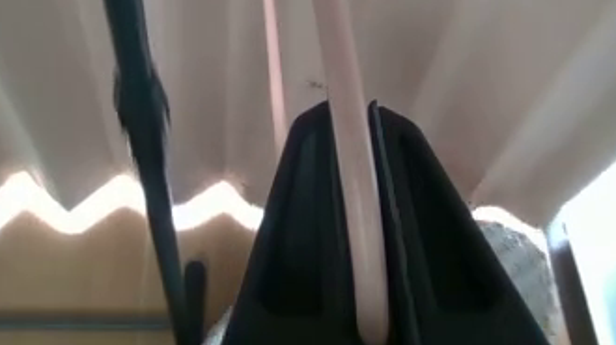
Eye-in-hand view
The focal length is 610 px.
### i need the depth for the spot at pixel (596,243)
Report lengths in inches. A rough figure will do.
41 inches from the camera.

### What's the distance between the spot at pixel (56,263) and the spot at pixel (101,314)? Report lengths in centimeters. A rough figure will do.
12 centimeters or so.

